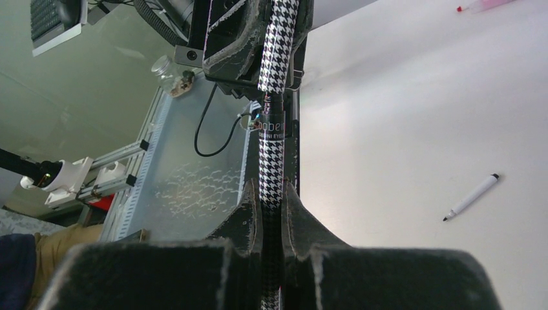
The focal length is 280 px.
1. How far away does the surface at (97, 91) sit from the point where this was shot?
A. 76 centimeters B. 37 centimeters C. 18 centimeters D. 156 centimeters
D. 156 centimeters
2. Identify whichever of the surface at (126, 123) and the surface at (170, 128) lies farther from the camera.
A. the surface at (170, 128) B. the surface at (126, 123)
B. the surface at (126, 123)
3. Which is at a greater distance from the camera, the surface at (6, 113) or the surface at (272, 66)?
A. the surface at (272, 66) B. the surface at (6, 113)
B. the surface at (6, 113)
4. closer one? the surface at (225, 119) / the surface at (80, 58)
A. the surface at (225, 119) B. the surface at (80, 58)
A. the surface at (225, 119)
